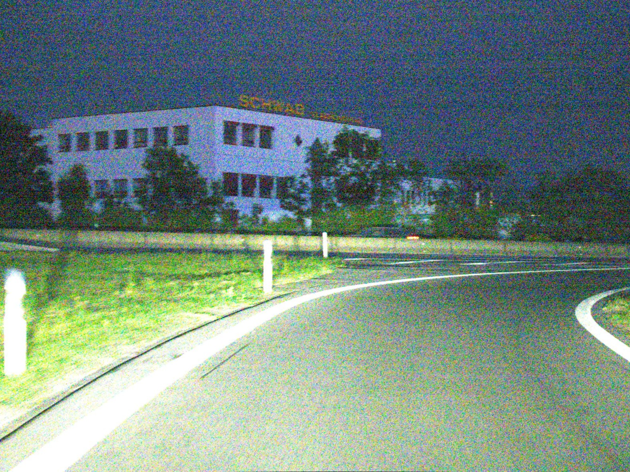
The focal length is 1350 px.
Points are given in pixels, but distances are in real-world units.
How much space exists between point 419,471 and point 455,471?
0.73ft

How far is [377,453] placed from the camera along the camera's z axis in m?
8.92

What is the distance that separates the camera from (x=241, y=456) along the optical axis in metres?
8.66

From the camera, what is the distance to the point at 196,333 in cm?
1780

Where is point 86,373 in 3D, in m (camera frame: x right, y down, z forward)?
(-2.19, 1.32, 12.99)

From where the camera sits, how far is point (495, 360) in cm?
1549

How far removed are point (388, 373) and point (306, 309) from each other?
8591 millimetres

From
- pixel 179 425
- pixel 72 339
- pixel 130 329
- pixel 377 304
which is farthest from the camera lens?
pixel 377 304

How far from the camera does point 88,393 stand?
38.6 ft

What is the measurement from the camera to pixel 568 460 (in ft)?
29.1

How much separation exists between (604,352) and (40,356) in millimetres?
7229

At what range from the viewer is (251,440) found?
9.32m

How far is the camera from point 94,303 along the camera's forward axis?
22.2 metres

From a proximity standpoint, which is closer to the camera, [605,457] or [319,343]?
[605,457]

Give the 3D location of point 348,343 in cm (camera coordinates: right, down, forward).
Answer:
(42, 134, 1688)

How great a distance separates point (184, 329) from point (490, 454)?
31.8 feet

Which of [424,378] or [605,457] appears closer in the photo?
[605,457]

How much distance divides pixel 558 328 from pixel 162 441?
42.3ft

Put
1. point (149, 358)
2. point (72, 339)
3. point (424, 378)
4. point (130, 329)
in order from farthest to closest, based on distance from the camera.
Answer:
point (130, 329)
point (72, 339)
point (149, 358)
point (424, 378)

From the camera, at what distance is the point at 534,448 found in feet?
30.8

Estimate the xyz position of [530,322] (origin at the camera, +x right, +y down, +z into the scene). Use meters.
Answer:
(3.51, 1.40, 21.93)

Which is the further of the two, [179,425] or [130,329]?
[130,329]

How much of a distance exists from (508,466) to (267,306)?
14.2 metres
